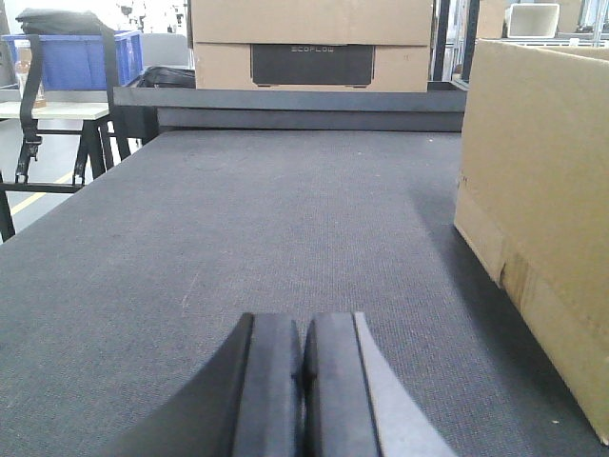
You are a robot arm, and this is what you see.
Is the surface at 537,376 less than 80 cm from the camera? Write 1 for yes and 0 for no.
1
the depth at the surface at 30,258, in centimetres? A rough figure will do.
48 cm
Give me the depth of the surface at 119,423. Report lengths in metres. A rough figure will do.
0.29 m
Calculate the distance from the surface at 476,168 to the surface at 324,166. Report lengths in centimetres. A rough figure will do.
33 cm
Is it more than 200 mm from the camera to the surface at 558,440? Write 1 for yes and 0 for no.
1
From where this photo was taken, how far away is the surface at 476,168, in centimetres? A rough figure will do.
47 cm
